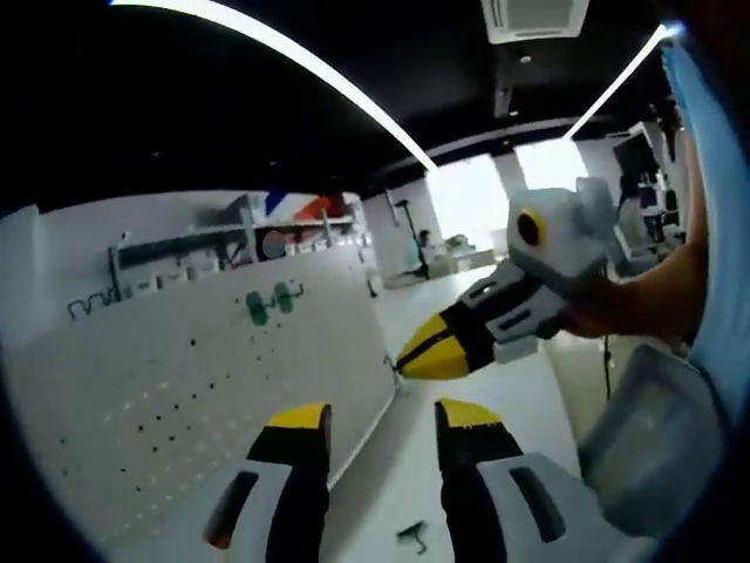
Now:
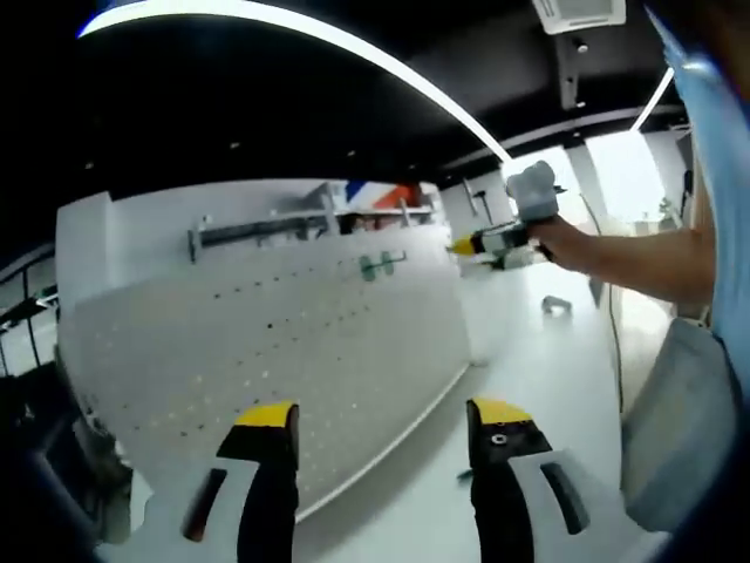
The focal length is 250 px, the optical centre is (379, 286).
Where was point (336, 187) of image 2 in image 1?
[256, 199]
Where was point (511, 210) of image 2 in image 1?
[436, 219]
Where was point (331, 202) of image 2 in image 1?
[250, 215]
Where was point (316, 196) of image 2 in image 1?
[236, 209]
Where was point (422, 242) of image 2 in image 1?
[328, 267]
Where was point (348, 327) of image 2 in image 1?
[239, 387]
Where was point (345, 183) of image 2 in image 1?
[265, 195]
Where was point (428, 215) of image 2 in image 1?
[349, 225]
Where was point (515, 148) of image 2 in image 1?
[440, 156]
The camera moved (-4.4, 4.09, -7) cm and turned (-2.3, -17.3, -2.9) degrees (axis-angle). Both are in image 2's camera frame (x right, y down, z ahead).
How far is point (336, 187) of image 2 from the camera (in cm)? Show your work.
In image 1: (256, 199)
Lens distortion: too large to triangulate
Depth by eye ≈ 300.4 cm
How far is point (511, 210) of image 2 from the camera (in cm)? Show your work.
In image 1: (436, 219)
Lens distortion: too large to triangulate
Depth by eye ≈ 453.9 cm
